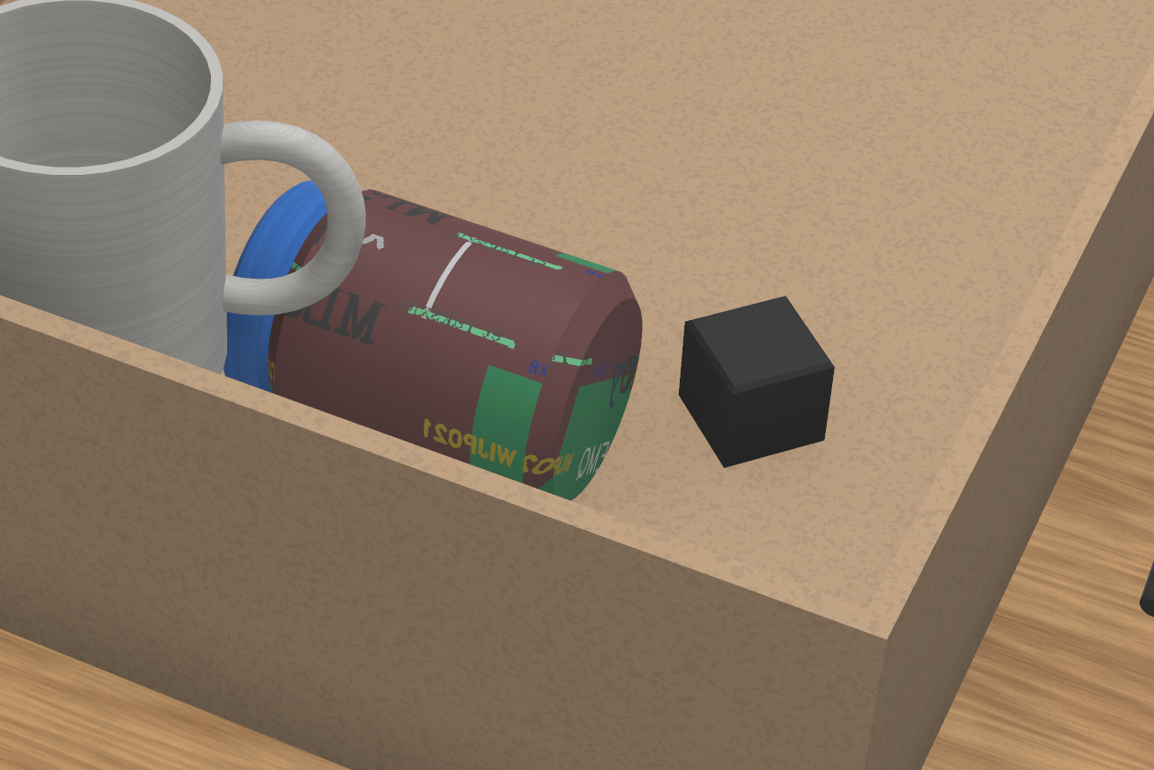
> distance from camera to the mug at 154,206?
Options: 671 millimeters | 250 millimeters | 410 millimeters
671 millimeters
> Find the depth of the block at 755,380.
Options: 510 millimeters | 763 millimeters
763 millimeters
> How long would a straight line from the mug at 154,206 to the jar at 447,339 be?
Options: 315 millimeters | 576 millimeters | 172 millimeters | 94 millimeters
94 millimeters
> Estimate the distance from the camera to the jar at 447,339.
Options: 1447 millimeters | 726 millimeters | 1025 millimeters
726 millimeters
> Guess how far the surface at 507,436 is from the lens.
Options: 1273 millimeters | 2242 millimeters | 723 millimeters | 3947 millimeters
723 millimeters
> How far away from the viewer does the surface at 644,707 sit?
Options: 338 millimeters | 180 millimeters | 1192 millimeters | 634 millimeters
634 millimeters
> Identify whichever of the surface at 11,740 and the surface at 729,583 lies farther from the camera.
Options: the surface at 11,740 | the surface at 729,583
the surface at 11,740
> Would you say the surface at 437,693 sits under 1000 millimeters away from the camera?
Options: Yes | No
Yes
